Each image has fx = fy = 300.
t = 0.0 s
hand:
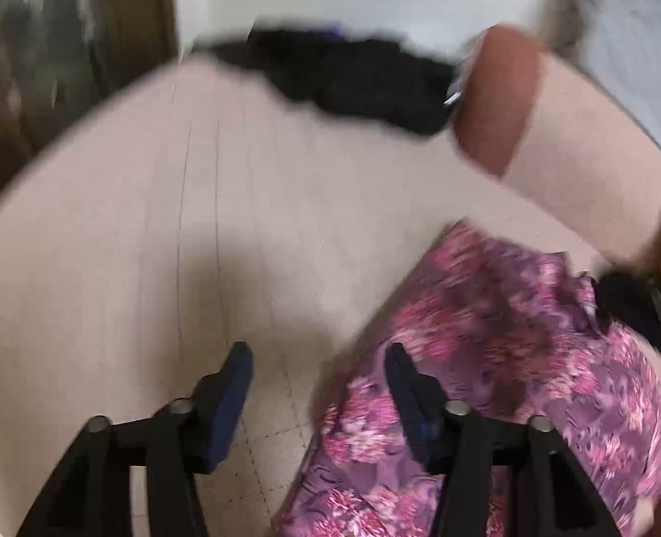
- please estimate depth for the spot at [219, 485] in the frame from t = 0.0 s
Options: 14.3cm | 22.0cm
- 14.3cm
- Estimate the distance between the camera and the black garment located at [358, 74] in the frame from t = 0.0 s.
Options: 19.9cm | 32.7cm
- 32.7cm
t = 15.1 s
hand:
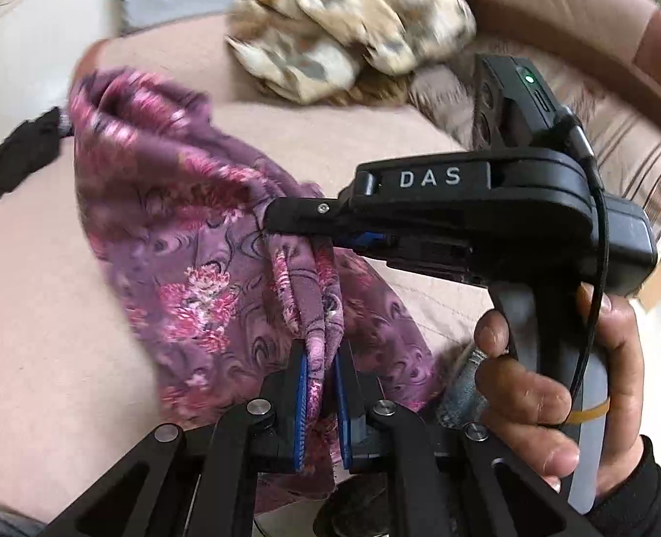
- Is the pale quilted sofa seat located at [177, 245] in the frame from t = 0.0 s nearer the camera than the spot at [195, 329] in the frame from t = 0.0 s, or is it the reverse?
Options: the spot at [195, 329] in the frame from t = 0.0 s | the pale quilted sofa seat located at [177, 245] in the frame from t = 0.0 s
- the spot at [195, 329] in the frame from t = 0.0 s
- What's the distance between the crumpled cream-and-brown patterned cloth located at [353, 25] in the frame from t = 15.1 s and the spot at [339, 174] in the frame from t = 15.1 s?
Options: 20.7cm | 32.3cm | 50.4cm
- 32.3cm
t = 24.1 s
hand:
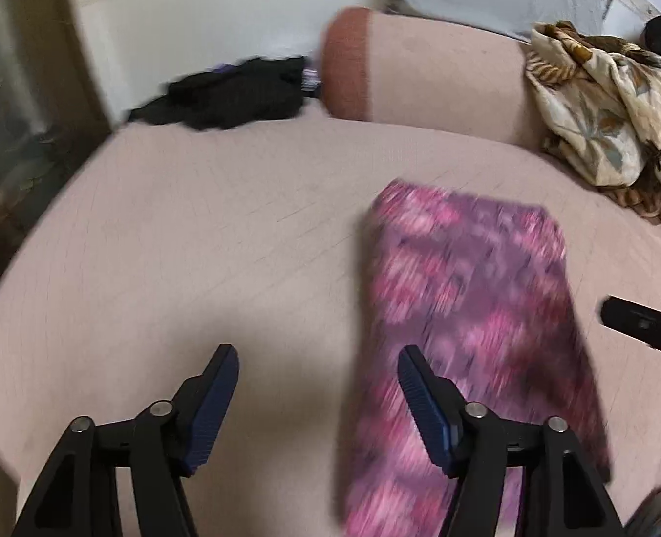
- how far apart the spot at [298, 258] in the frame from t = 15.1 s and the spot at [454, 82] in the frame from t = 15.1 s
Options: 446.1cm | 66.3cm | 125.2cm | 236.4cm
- 66.3cm
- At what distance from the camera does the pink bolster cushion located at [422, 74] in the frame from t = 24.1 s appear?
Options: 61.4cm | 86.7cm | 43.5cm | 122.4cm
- 43.5cm
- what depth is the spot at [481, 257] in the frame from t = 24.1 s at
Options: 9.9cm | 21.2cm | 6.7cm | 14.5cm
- 21.2cm
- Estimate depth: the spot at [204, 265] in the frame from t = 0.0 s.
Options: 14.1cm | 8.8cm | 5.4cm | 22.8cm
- 22.8cm
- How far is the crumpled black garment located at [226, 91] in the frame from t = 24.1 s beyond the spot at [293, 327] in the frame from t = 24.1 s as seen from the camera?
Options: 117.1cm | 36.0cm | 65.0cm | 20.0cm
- 20.0cm
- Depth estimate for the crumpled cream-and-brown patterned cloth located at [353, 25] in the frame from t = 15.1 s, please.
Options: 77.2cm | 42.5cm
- 42.5cm
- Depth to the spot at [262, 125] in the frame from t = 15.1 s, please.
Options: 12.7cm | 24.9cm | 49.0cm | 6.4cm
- 49.0cm
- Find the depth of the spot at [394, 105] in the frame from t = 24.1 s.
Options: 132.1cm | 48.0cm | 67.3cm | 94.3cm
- 48.0cm
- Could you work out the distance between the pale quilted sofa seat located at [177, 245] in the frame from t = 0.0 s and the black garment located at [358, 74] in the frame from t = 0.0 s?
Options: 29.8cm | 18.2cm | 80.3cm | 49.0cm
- 29.8cm
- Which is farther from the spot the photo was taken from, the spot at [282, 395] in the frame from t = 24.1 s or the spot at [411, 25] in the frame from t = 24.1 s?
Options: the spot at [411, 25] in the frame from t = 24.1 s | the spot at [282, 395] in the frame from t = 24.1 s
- the spot at [411, 25] in the frame from t = 24.1 s
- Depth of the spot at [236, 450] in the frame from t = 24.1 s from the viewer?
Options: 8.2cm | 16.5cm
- 16.5cm
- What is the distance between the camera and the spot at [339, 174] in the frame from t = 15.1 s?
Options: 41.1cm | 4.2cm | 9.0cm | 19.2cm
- 41.1cm
